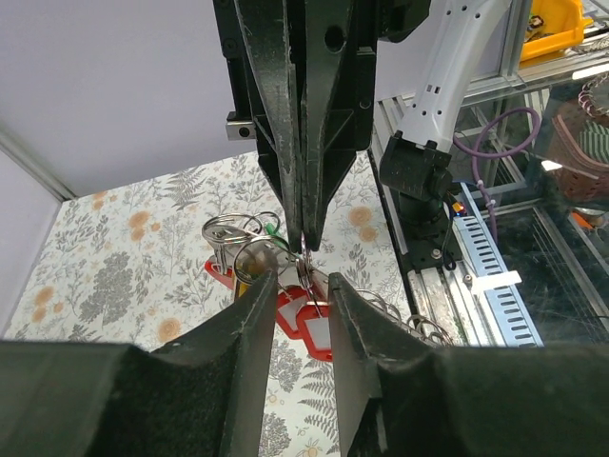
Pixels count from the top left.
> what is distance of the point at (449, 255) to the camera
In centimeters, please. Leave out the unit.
52.2
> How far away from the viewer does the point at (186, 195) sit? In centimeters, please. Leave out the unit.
75.9
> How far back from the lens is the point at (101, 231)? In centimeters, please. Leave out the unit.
75.9
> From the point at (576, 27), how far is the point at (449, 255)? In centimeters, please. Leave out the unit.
58.2
